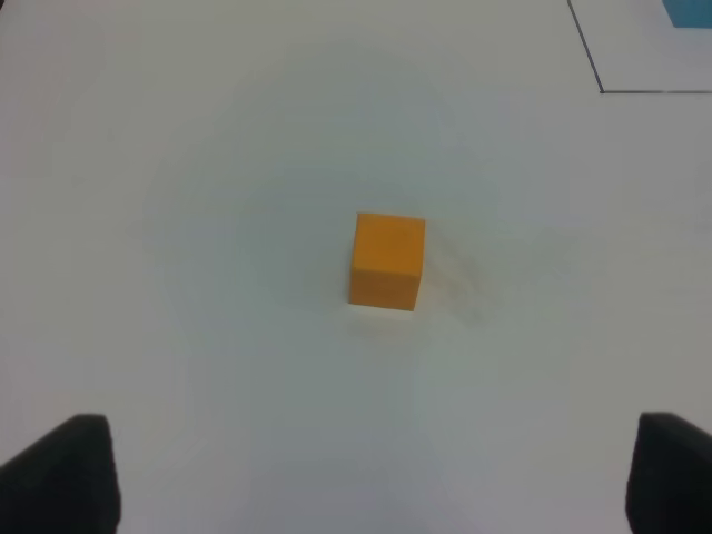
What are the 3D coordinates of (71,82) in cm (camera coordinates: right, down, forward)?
(-21.4, -13.7, 51.7)

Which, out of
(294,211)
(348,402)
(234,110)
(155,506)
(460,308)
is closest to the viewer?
(155,506)

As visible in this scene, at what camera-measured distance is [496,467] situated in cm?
35.4

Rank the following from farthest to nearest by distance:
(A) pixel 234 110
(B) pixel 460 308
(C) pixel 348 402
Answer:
(A) pixel 234 110
(B) pixel 460 308
(C) pixel 348 402

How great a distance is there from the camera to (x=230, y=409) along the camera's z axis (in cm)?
36.9

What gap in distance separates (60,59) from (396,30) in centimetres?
26.7

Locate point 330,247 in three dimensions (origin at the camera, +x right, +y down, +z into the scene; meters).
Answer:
(-0.015, -0.010, 0.432)

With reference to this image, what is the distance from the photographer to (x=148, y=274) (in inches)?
16.48

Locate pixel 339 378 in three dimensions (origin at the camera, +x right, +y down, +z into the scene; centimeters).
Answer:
(-0.8, 6.5, 38.1)

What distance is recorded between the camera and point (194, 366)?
0.38 m

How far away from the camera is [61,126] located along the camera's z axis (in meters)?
0.49

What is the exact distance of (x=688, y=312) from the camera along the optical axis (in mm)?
409

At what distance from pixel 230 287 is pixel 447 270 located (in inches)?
5.31

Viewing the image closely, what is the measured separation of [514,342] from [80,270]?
0.27 meters

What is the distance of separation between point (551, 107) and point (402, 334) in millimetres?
229

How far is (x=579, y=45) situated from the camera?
55.1 centimetres

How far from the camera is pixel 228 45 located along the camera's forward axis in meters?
0.55

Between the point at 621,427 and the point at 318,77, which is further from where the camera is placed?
the point at 318,77

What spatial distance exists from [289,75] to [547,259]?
24.4 centimetres

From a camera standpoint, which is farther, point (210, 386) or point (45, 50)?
point (45, 50)

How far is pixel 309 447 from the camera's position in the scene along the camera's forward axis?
35.7cm

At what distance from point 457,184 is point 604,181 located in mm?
101

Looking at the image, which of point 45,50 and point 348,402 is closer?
point 348,402
